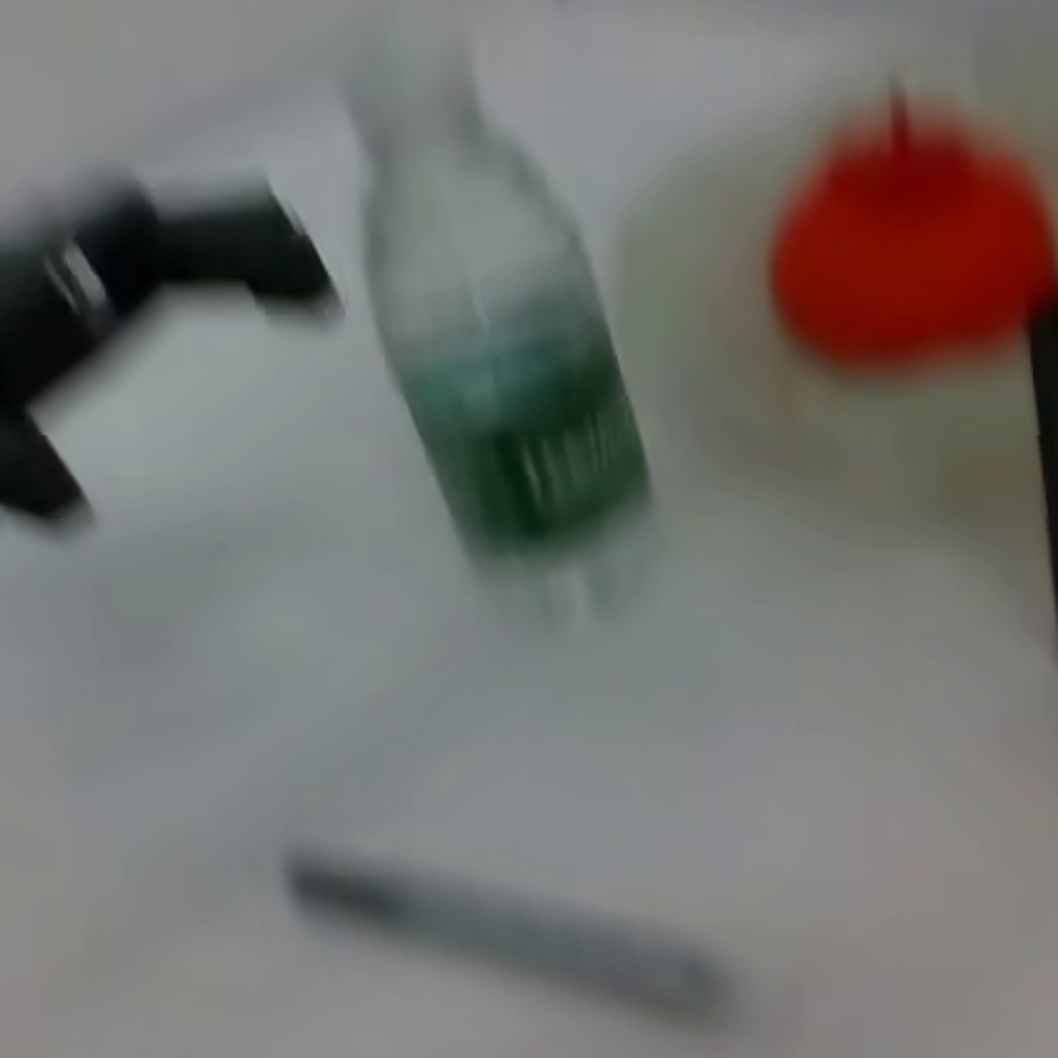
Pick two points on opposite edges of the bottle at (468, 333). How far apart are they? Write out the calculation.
Real size ≈ 5.7 cm
Opposite edges: (389, 360), (596, 291)
Size in pixels = √((596 - 389)² + (360 - 291)²) = 218 px
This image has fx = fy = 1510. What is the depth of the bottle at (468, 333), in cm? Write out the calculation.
Distance = focal length · real size / size in pixels = 1510 · 5.7 / 218 = 39.5 cm
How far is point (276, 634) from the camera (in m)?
0.468
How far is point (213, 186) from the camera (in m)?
0.781
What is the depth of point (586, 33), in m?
0.783
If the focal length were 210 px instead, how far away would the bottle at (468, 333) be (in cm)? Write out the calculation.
Distance = focal length · real size / size in pixels = 210 · 5.7 / 218 = 5.5 cm
